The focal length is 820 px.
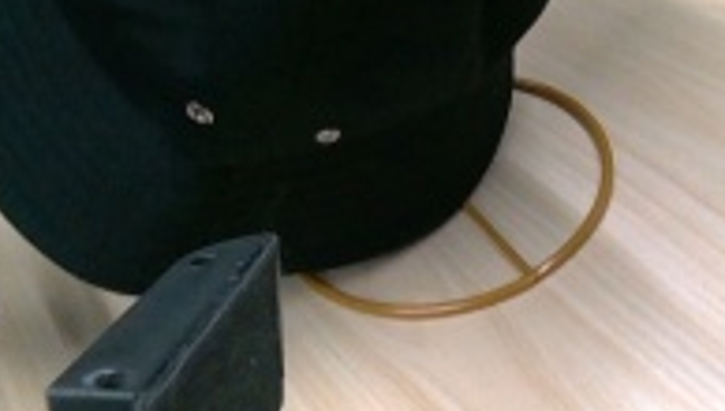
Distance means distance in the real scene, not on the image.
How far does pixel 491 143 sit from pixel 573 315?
0.096 m

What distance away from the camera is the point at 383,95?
0.249 metres

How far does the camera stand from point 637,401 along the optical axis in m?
0.276

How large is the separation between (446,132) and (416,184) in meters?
0.025

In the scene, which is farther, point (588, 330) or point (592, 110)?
point (592, 110)

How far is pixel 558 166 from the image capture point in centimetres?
36.9

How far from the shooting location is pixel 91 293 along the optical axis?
398 millimetres

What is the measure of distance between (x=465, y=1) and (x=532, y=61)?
215mm

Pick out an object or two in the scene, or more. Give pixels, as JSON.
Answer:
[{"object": "ring", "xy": [566, 248]}]

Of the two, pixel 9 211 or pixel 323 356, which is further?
pixel 323 356

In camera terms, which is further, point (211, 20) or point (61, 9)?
point (61, 9)

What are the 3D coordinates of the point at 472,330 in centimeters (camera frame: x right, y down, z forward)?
(4.4, 5.0, 31.9)

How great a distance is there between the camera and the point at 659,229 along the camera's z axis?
12.81 inches

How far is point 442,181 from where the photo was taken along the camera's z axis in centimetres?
34.5

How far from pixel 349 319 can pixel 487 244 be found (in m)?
0.067

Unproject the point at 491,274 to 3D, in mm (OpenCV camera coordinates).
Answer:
(55, 29, 336)

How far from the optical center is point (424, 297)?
1.108ft

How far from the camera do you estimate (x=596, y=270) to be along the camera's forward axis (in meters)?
0.321
